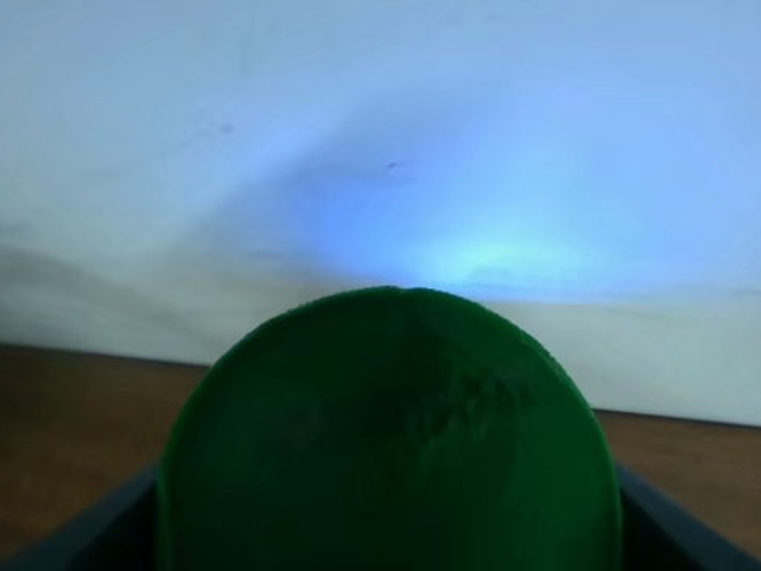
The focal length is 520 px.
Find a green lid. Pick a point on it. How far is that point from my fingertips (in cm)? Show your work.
Where the fingertips would meet: at (381, 472), depth ≈ 9.5 cm
Green lid: at (389, 443), depth ≈ 7.4 cm
Ahead = object depth − fingertip depth = 7.4 − 9.5 = -2.1 cm
Right of the fingertips ≈ 0.1 cm
Down from the fingertips ≈ -1.2 cm
Straight-line distance = √(ahead² + right² + down²) = √((-2.1)² + 0.1² + (-1.2)²) = 2.4 cm
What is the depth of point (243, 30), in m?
0.185
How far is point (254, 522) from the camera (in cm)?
7.2
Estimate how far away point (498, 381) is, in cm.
7.7
